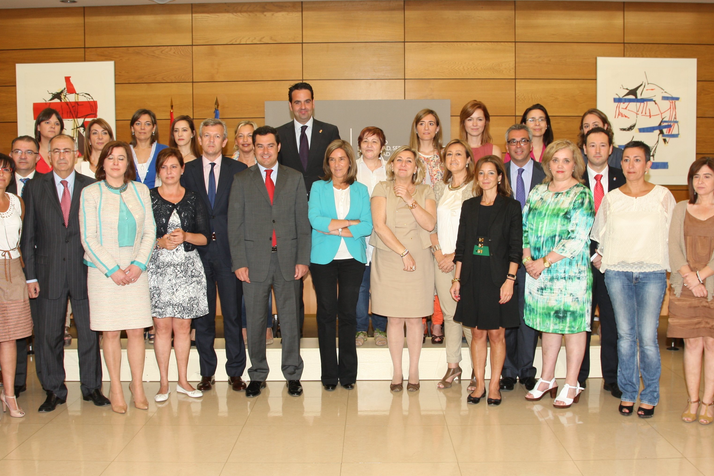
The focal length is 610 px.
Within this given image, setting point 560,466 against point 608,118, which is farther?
point 608,118

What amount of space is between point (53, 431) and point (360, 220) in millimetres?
2393

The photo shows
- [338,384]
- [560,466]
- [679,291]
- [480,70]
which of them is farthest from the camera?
[480,70]

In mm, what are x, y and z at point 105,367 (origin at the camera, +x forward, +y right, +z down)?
(5131, -2080, 1069)

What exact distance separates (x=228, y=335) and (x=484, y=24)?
5.24 meters

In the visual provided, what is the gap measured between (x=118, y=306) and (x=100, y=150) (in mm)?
1604

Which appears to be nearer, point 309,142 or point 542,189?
point 542,189

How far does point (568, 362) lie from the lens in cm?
424

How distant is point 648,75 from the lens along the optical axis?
303 inches

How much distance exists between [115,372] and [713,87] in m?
7.75

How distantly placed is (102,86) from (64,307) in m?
4.44

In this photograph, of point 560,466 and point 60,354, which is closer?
point 560,466

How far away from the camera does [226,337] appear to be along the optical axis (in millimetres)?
4549

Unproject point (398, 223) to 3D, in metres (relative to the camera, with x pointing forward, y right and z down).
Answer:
(4.33, 0.29, -0.10)

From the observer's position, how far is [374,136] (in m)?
4.55

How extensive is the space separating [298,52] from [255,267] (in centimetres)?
415

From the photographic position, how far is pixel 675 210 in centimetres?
389

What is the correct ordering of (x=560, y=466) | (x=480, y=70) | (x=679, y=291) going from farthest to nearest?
1. (x=480, y=70)
2. (x=679, y=291)
3. (x=560, y=466)

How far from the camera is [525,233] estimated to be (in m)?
4.16

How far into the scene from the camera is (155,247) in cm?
426

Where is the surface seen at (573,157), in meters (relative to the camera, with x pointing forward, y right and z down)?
(4.00, 1.42, -0.53)

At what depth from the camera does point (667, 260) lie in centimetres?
388

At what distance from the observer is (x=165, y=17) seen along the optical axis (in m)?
7.65
